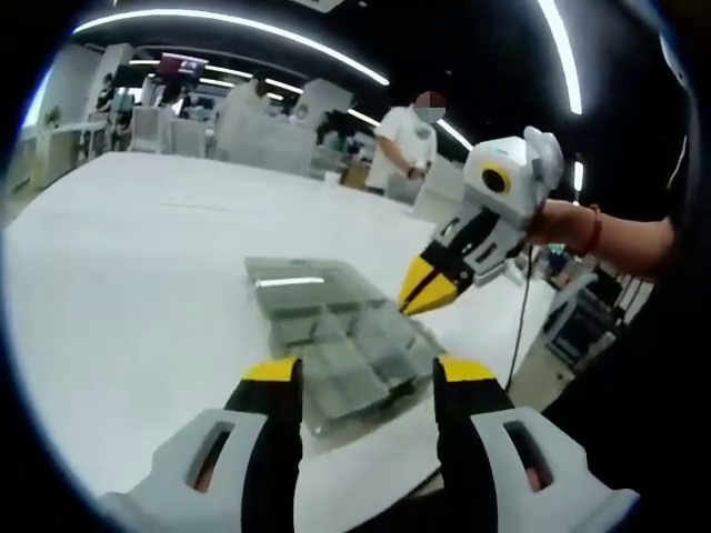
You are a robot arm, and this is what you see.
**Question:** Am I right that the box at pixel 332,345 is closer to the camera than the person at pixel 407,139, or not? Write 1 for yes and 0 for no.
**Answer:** 1

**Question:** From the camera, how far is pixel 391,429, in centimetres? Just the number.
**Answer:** 18.1

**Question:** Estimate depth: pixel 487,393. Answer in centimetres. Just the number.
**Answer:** 7.0

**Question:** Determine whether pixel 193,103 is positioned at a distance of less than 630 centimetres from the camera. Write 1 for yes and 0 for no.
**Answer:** 1

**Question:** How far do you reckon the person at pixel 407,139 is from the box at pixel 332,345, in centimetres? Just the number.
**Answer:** 164.0

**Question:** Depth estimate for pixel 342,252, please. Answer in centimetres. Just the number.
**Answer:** 49.5

